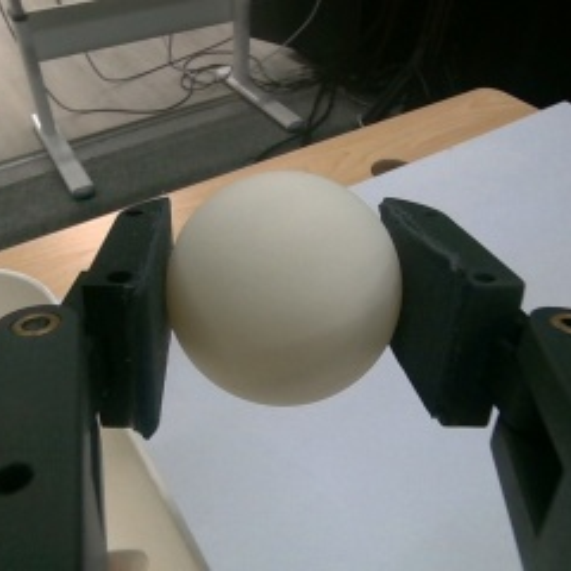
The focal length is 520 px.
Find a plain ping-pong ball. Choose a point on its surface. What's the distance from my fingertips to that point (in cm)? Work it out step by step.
Where the fingertips would meet: pixel (265, 263), depth ≈ 10.8 cm
Plain ping-pong ball: pixel (281, 279), depth ≈ 9.3 cm
Forward = object depth - fingertip depth = 9.3 - 10.8 = -1.5 cm
Right of the fingertips ≈ 0.2 cm
Down from the fingertips ≈ 0.4 cm
Straight-line distance = √(forward² + right² + down²) = √((-1.5)² + 0.2² + 0.4²) = 1.6 cm
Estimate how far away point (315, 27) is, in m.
1.938
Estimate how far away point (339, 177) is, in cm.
53.6
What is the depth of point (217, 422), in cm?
30.8
